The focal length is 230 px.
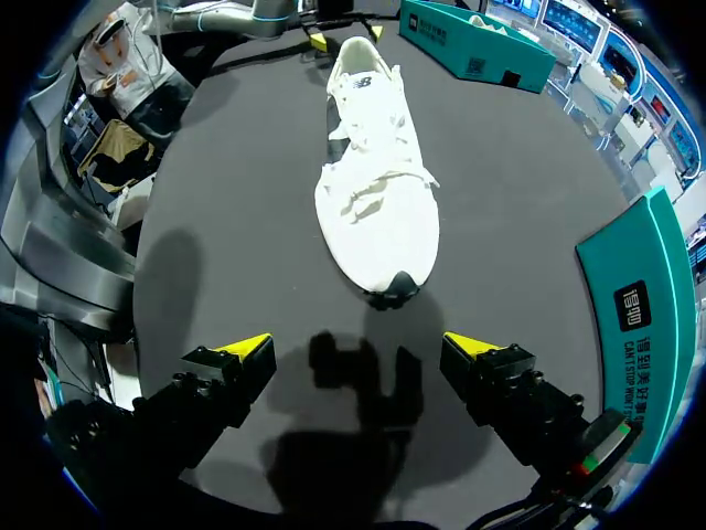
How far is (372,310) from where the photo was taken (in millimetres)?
205

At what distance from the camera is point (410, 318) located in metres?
0.201

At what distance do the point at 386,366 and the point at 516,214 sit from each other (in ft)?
0.754

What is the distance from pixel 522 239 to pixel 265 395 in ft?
1.050

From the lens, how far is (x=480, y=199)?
245 millimetres

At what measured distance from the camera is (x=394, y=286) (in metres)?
0.158

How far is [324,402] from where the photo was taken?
0.175 meters

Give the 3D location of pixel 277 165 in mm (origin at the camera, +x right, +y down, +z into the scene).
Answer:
(-103, -114, 271)

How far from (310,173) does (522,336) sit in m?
0.299

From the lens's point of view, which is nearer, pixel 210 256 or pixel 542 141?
pixel 210 256

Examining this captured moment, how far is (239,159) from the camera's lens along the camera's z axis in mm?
280

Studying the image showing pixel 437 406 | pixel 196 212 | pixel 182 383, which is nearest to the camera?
pixel 182 383

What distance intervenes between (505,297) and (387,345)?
131 millimetres

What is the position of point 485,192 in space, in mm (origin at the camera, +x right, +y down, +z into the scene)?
(156, -75, 248)

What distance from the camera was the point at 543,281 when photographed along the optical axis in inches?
8.09

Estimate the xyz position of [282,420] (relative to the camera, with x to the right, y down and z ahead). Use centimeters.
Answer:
(-6.9, 15.3, 16.8)

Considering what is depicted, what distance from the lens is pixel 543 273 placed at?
209mm

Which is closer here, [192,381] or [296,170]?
[192,381]

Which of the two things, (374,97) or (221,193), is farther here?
(221,193)

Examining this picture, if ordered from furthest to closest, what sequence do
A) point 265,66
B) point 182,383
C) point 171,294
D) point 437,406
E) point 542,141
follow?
point 265,66
point 542,141
point 171,294
point 437,406
point 182,383

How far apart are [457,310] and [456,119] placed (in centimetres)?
28.9

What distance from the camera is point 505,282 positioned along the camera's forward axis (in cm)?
20.9

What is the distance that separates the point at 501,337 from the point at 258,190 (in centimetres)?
31.3
